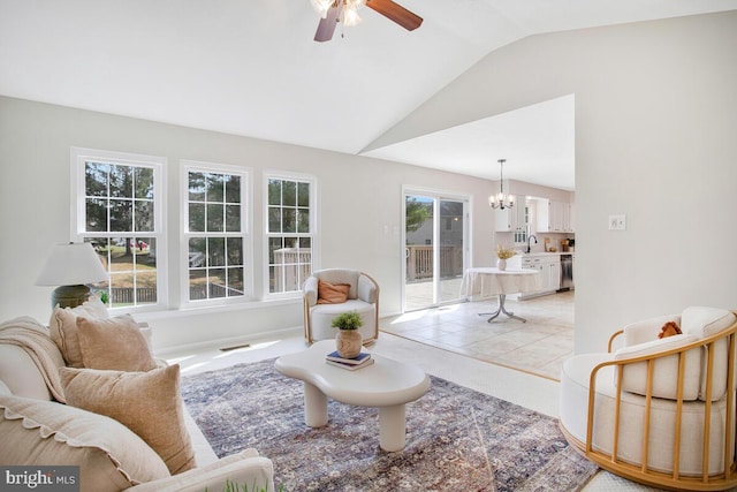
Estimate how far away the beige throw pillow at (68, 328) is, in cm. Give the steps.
Opposite edges: (78, 305), (78, 367)
True size: about 29.2 cm
Size in the image = 367 - 305 = 62 px
Focal length: about 370 px
Depth = focal length * true size / size in the image = 370 * 29.2 / 62 = 174.3 cm
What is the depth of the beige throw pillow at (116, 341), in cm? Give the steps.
Opposite edges: (78, 347), (150, 348)
True size: about 33.7 cm
Size in the image = sqrt((150 - 78)^2 + (348 - 347)^2) = 72 px
Depth = focal length * true size / size in the image = 370 * 33.7 / 72 = 173.2 cm
